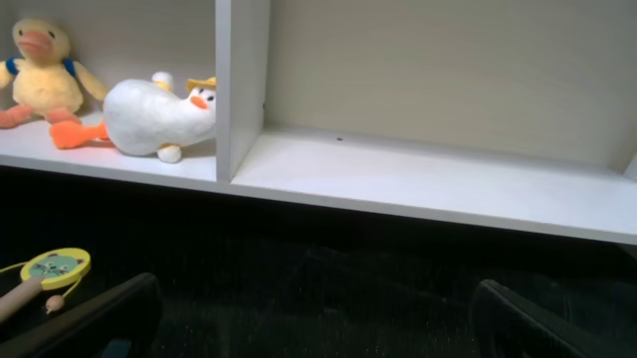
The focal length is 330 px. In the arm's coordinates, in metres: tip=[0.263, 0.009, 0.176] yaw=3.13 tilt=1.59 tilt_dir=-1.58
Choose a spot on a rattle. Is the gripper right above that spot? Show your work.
Rattle: pixel (50, 268)
Spot straight below the gripper: below the image
Gap right in the image: about -0.242 m
Gap up in the image: about 0.157 m
Image right, in the arm's axes = (cos(yaw), sin(yaw)) = (cos(3.13), sin(3.13)) = (-1.000, 0.012)
Image up, in the arm's axes = (-sin(yaw), cos(yaw)) = (-0.012, -1.000)
Move = gap right * image right + gap up * image up = -0.242 * (-1.000, 0.012) + 0.157 * (-0.012, -1.000) = (0.240, -0.160) m
Goal = tip + move = (0.263, 0.009) + (0.240, -0.160) = (0.503, -0.151) m
Distance to move = sqrt(0.240^2 + (-0.160)^2) = 0.288 m
Lined up (within 0.02 m)? 0.288 >= 0.02, so no
